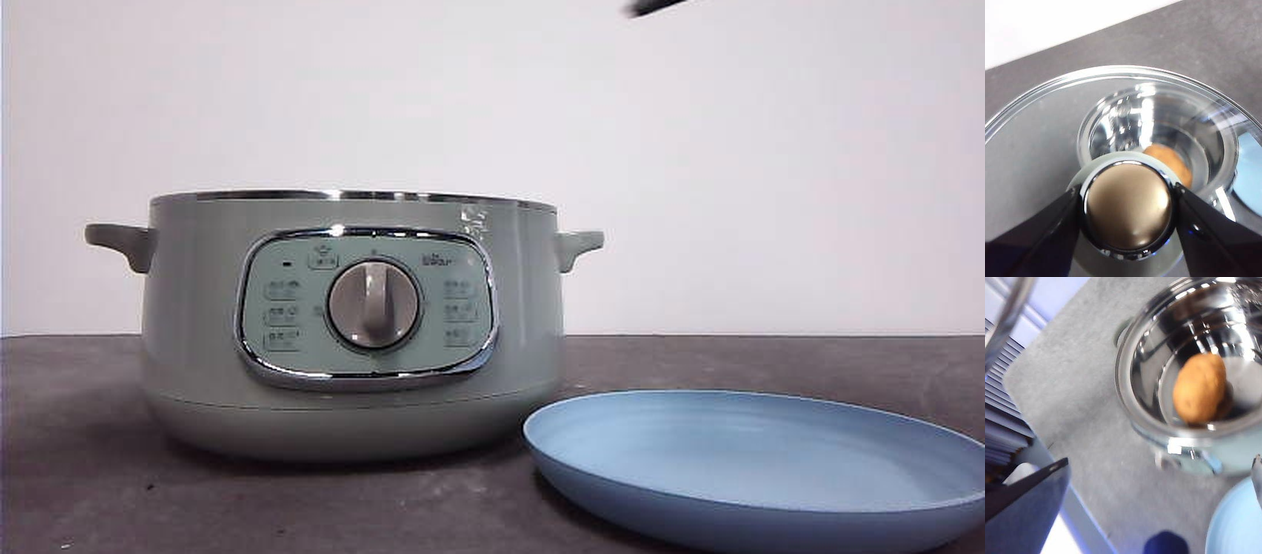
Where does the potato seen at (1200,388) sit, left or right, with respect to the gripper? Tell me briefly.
Should be right.

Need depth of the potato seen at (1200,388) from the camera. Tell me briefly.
I'd estimate 31.2 centimetres.

